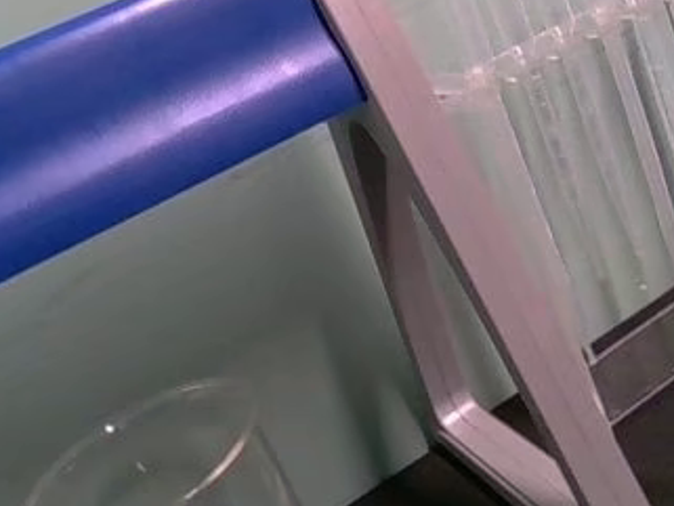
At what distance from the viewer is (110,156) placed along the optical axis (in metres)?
0.27

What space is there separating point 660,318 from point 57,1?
38.1 centimetres

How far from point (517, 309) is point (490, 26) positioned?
0.20 metres

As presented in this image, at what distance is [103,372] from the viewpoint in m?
0.43

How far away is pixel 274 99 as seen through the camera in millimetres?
291

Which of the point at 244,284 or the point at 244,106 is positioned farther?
the point at 244,284

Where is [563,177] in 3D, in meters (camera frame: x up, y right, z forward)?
(0.045, 0.135, 0.485)

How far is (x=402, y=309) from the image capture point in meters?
0.43

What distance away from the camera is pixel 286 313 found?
461 mm

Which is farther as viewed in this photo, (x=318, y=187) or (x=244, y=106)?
(x=318, y=187)

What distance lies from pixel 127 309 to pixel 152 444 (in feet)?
0.24

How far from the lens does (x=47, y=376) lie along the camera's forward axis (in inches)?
16.55

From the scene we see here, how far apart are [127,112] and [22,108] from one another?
0.107 feet

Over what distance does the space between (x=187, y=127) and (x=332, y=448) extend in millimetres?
265

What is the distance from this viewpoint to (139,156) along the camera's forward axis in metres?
0.28

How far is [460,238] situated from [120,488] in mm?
186

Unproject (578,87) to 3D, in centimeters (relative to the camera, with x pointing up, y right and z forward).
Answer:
(9.8, 14.3, 47.4)

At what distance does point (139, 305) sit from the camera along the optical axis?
1.399 feet

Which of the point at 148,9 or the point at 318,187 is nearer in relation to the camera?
the point at 148,9

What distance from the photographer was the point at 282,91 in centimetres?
29.1

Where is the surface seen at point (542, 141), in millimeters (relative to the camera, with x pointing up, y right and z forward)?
(65, 120, 474)
